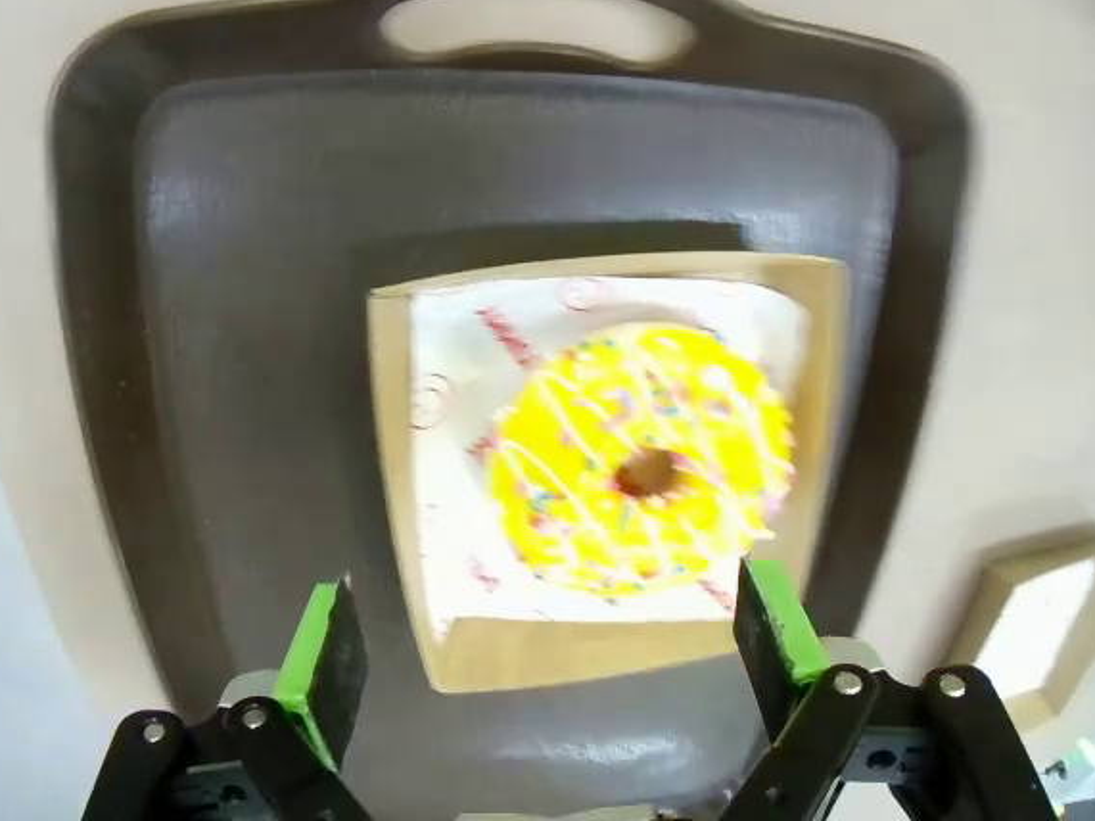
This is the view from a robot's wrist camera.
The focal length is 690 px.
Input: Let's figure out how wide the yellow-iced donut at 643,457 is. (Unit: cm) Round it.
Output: About 9 cm, judging by the image.
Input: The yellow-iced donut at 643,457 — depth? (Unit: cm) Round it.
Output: I'd estimate 20 cm.
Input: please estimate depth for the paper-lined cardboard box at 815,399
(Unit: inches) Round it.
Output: The paper-lined cardboard box at 815,399 sits about 8 in away.
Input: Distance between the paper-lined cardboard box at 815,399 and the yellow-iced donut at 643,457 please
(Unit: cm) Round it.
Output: About 6 cm.
